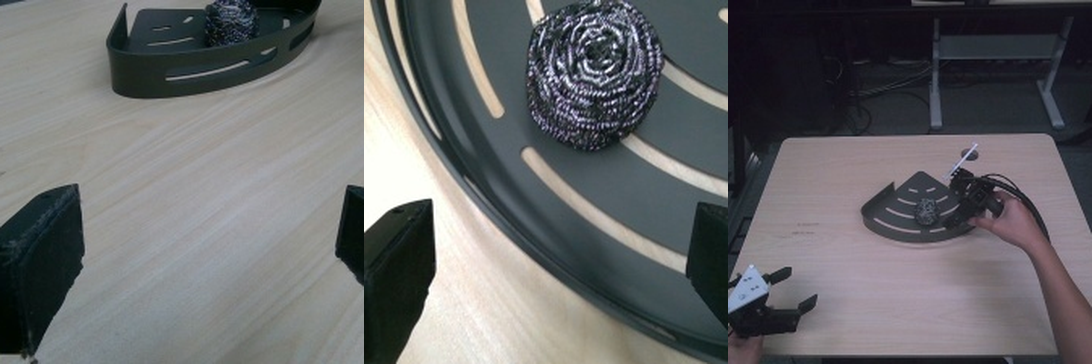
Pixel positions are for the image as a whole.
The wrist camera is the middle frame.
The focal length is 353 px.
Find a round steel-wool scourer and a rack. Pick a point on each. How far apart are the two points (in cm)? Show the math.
Round steel-wool scourer: at (592, 71), depth ≈ 13.9 cm
Rack: at (701, 136), depth ≈ 17.0 cm
Gap in the image plane ≈ 6.2 cm
Depth gap = 17.0 − 13.9 = 3.1 cm
Straight-line distance = √(gap in the image plane² + depth gap²) = √(6.2² + 3.1²) = 6.9 cm
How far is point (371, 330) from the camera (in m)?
0.066
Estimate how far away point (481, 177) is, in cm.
17.9
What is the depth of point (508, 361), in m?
0.169
